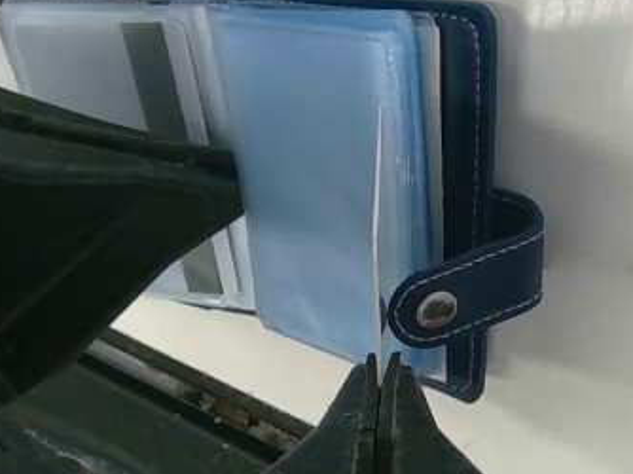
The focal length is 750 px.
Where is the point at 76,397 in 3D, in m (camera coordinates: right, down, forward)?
(-0.108, 0.073, 0.350)

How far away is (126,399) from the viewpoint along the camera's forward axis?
326 mm

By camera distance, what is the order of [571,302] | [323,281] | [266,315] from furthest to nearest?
[266,315] → [323,281] → [571,302]

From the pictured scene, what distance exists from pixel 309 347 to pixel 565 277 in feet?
0.31

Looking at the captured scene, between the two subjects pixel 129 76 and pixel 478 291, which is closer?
pixel 478 291

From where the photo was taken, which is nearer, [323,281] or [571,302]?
[571,302]

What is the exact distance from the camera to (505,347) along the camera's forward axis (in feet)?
0.64

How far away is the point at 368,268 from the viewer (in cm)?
19.0

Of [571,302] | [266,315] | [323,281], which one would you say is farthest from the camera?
[266,315]

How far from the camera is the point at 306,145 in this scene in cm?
18.6

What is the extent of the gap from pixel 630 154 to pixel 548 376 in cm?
6.7

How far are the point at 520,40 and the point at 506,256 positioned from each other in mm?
47

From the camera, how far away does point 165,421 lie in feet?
1.04

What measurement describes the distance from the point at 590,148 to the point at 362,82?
0.172ft

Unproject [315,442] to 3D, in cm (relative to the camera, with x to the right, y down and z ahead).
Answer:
(0.0, 2.8, 10.0)

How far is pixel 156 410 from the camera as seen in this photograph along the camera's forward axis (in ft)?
1.04

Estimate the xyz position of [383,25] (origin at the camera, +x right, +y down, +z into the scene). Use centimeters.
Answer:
(1.4, -4.4, 15.9)

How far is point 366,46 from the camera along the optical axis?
0.16m

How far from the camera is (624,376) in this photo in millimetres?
178

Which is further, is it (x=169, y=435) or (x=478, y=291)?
(x=169, y=435)

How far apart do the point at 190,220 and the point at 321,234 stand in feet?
0.12

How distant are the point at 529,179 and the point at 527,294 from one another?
0.091ft

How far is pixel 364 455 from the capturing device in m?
0.10
